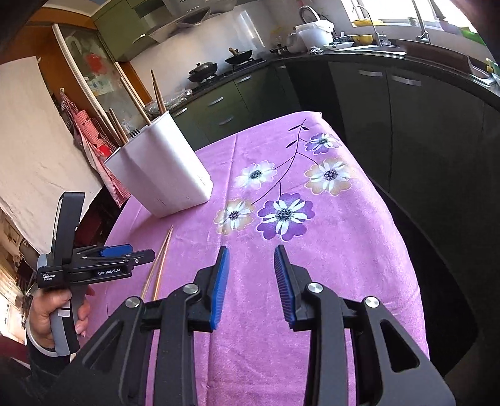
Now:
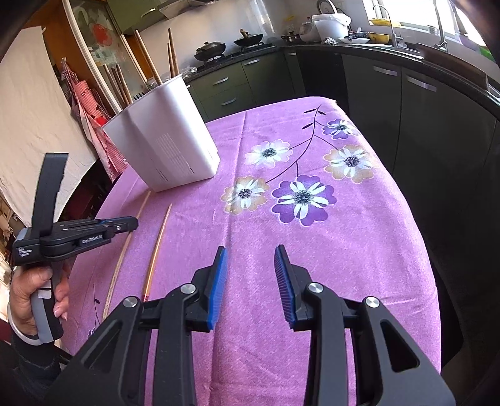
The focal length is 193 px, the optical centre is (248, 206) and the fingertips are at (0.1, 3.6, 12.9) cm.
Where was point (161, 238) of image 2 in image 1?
[164, 260]
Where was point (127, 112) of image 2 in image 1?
[124, 149]
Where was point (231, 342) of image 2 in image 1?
[223, 345]
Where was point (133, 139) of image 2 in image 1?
[132, 172]
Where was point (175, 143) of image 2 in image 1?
[170, 175]
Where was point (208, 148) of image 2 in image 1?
[200, 176]
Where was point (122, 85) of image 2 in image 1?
[117, 125]
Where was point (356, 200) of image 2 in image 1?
[333, 211]
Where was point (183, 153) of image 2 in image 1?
[178, 183]
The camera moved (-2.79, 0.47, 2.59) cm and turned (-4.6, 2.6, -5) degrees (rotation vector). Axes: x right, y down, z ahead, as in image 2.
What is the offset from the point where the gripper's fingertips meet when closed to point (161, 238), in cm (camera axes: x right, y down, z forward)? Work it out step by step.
Same point in image 1: (164, 260)
Lens distortion: too large to triangulate
Depth by eye ~ 24.1 cm
Right of the camera ~ -11.9 cm
Down from the camera ~ 4.4 cm
Offset = (right, down, depth) - fingertips = (-11.9, 4.4, 24.1) - (0.1, 3.6, 12.9) = (-12.0, 0.8, 11.2) cm
If I closed now, would that point be between the fingertips? no
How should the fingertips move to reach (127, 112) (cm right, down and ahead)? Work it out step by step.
Same point in image 1: (124, 149)
Lens distortion: too large to triangulate
Depth by eye ~ 19.5 cm
Right of the camera ~ -16.0 cm
Down from the camera ~ -12.4 cm
Offset = (right, down, depth) - fingertips = (-16.0, -12.4, 19.5) - (0.1, 3.6, 12.9) = (-16.1, -16.0, 6.6) cm
If I closed now, would that point be between the fingertips? no
